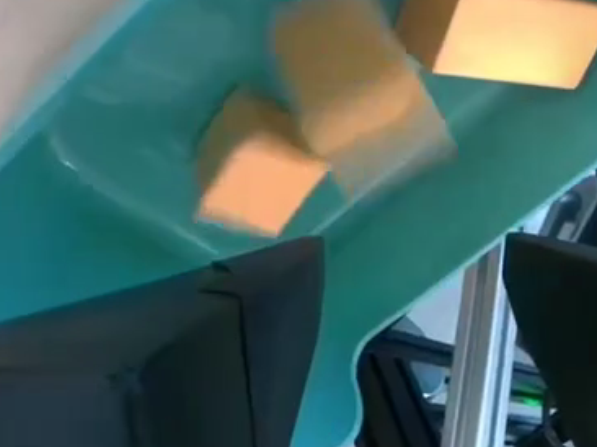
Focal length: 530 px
Is the tan block at (x=261, y=173) small enough across to fit a 5.9 cm opening? True or false? True.
For the log: distance between the tan block at (x=261, y=173) and the orange block at (x=493, y=28)? 8.1 cm.
how far away is the orange block at (x=493, y=28) from the camera in this shot 15.6 cm.
